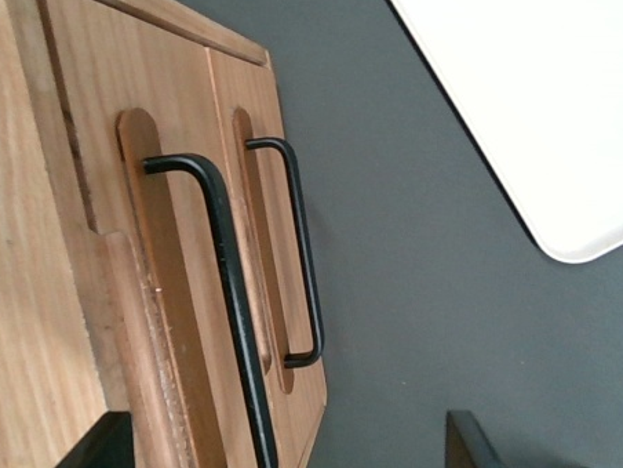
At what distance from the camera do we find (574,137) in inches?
17.53

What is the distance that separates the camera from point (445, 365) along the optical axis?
511 mm

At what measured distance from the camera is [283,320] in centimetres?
39.9

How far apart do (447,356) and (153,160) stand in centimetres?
37.5

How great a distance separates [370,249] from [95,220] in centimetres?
33.4

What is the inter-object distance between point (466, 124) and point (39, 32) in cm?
36.1

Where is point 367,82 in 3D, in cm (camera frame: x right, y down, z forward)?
(4.9, -13.4, 47.0)

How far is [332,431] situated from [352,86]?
345 millimetres

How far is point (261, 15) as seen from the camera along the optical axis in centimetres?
47.5

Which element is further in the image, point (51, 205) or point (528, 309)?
point (528, 309)

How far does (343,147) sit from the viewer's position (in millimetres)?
486

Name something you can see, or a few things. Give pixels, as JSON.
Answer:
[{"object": "thin black wire handle", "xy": [240, 322]}]

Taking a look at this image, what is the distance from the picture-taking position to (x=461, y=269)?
1.604 feet

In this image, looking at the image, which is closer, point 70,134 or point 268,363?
point 70,134

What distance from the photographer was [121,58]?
22.9cm

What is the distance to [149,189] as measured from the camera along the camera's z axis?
23.0 centimetres

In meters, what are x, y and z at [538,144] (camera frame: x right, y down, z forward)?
(0.194, -0.077, 0.451)
